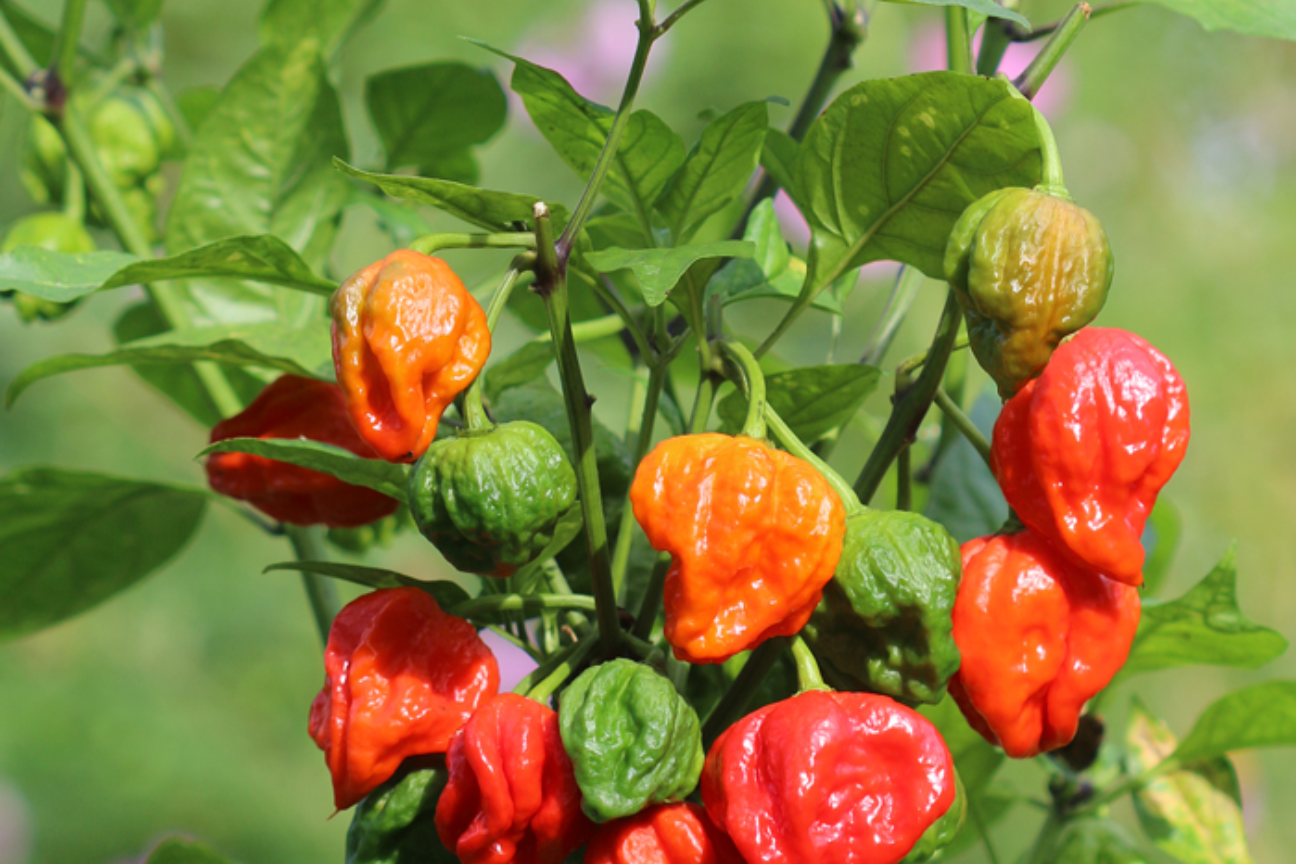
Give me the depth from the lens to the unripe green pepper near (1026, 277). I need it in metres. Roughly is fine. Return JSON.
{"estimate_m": 0.35}
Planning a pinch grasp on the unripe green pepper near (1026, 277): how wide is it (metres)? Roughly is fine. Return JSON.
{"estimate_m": 0.03}
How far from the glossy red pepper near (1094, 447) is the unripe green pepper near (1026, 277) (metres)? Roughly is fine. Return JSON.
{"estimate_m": 0.04}
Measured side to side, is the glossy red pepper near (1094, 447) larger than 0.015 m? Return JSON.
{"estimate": true}
